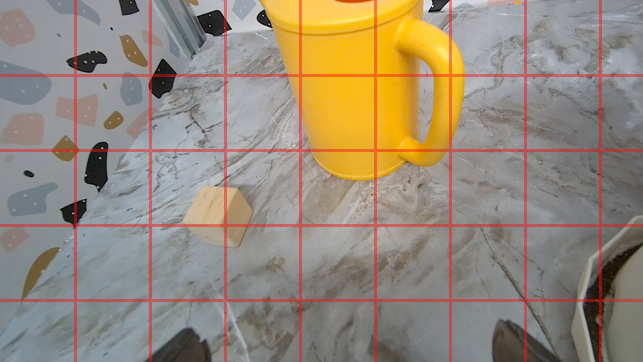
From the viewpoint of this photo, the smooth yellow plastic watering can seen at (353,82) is 17.1 centimetres away.
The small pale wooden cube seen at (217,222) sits 13.5 centimetres from the gripper's fingertips.
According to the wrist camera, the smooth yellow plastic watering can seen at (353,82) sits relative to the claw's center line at 5.5 centimetres up.
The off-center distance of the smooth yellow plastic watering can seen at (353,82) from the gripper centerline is 0.2 centimetres right.
